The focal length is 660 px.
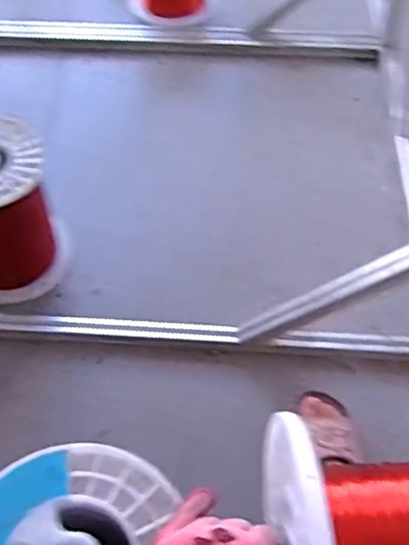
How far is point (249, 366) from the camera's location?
1.05 m

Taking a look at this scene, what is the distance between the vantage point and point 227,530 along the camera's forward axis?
424 mm

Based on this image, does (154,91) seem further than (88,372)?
Yes

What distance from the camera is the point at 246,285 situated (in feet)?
3.99

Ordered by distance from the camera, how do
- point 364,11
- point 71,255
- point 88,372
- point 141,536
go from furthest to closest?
point 364,11
point 71,255
point 88,372
point 141,536

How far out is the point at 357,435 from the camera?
3.011 ft

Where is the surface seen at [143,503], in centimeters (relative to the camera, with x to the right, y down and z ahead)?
(-4.4, 16.8, 47.6)

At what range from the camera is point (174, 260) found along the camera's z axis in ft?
3.89

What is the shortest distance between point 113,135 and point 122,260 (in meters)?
0.44

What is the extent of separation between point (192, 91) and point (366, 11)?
0.42 m

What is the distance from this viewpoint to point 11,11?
67.13 inches

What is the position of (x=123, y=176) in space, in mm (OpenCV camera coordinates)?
(-146, -172, 1185)

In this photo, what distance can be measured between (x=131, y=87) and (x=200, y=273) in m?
0.54

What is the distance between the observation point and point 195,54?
1.56 metres

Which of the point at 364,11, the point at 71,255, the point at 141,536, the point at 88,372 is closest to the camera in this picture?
the point at 141,536

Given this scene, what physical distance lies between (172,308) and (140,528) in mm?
725

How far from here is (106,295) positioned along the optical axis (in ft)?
3.71

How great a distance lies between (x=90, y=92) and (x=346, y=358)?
821mm

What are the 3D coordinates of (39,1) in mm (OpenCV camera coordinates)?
(-433, -708, 1723)

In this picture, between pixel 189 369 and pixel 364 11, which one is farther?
pixel 364 11

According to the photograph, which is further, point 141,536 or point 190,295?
point 190,295

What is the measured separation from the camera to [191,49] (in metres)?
1.56

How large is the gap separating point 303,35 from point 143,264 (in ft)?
2.42
